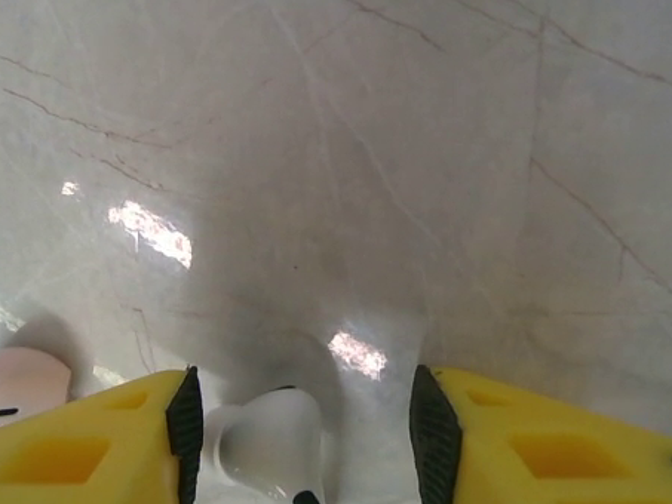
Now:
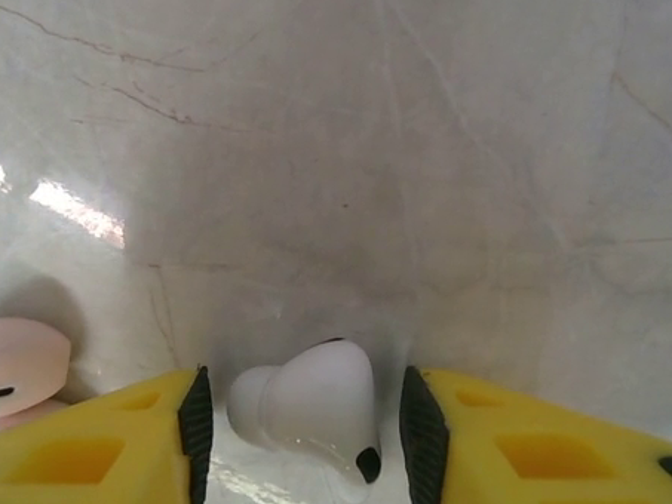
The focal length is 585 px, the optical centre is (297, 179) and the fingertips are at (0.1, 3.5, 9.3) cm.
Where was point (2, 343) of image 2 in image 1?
[12, 368]
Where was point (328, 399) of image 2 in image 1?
[280, 441]
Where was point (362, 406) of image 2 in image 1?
[308, 450]
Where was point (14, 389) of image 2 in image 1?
[18, 409]
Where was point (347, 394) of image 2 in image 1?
[297, 437]
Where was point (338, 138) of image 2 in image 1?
[287, 208]
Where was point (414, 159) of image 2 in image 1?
[353, 229]
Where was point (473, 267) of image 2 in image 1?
[415, 330]
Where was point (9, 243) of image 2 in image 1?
[23, 284]
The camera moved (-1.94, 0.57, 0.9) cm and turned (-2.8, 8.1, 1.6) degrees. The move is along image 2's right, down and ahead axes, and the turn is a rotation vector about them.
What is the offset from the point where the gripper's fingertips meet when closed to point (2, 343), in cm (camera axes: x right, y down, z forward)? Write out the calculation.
Same point in image 1: (12, 368)
Lens distortion: small
Without the rotation = (12, 368) rotated by (2.8, -8.1, -1.6) degrees = (-87, 361)
Disparity in x = -87 - 2 = -89 px
Pixels from centre = -87 - 297 = -384 px
Depth = (focal length * move right - pixels from centre * move ahead) / disparity = (585 * (-1.94) - (-384) * 0.9) / (-89) = (-1134.9 - (-345.6)) / (-89) = -789.3 / (-89) = 8.9 cm
Right of the camera = (x - centre x) * depth / focal length = (2 - 297) * 8.9 / 585 = -4.5 cm
Down from the camera = (y - centre y) * depth / focal length = (343 - 179) * 8.9 / 585 = 2.5 cm
Offset = (right, down, depth) - fingertips = (-4.5, 2.5, 8.9) - (0.1, 3.5, 9.3) = (-4.6, -1.0, -0.4) cm
Between the fingers? maybe
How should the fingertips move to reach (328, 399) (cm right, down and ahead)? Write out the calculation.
Same point in image 1: (280, 441)
Lens distortion: small
Without the rotation = (280, 441) rotated by (2.8, -8.1, -1.6) degrees = (204, 412)
Disparity in x = 204 - 328 = -124 px
Pixels from centre = 204 - 297 = -93 px
Depth = (focal length * move right - pixels from centre * move ahead) / disparity = (585 * (-1.94) - (-93) * 0.9) / (-124) = (-1134.9 - (-83.7)) / (-124) = -1051.2 / (-124) = 8.5 cm
Right of the camera = (x - centre x) * depth / focal length = (328 - 297) * 8.5 / 585 = 0.5 cm
Down from the camera = (y - centre y) * depth / focal length = (399 - 179) * 8.5 / 585 = 3.2 cm
Offset = (right, down, depth) - fingertips = (0.5, 3.2, 8.5) - (0.1, 3.5, 9.3) = (0.4, -0.3, -0.8) cm
Between the fingers? yes
